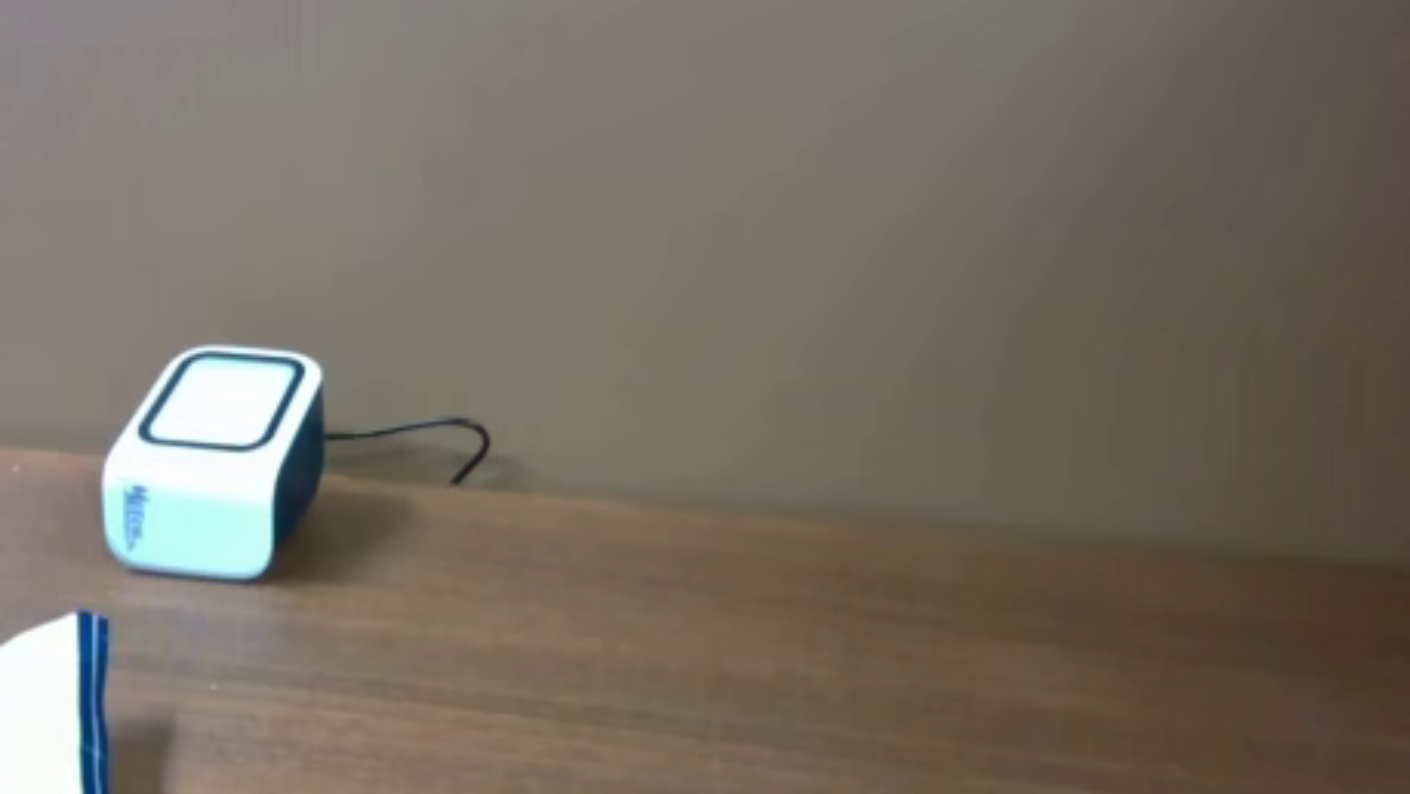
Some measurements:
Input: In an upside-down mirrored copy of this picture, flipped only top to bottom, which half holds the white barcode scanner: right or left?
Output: Left
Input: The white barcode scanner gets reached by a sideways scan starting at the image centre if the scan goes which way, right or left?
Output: Left
